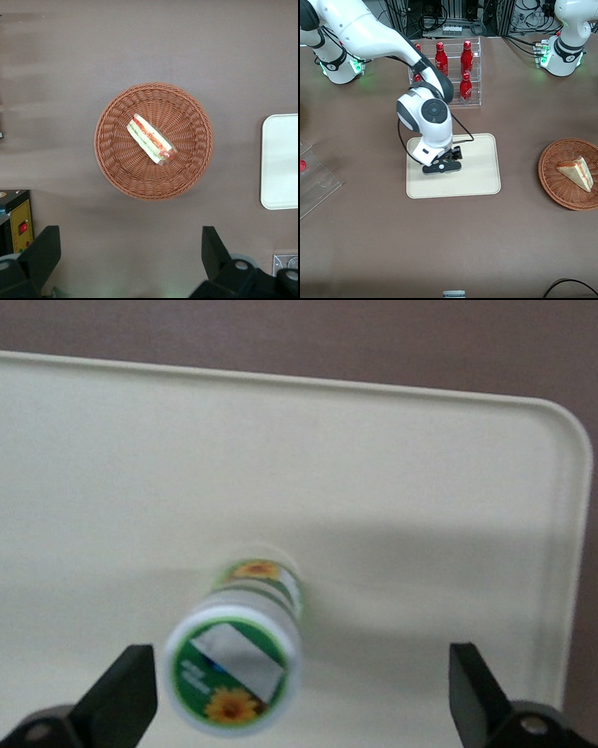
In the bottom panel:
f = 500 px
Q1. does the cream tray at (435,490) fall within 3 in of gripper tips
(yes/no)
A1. No

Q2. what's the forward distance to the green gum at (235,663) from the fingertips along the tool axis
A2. Around 2.3 cm

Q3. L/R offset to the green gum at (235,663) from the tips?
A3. Left by 2.6 cm

